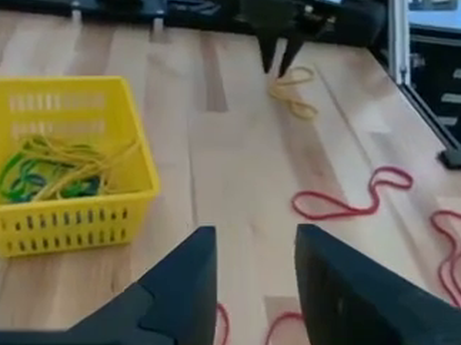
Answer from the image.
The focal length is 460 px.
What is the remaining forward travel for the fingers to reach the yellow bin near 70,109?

Estimated 0.285 m.

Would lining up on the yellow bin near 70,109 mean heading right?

no

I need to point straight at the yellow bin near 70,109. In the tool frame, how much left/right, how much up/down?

Move 0.136 m to the left and 0.032 m down.

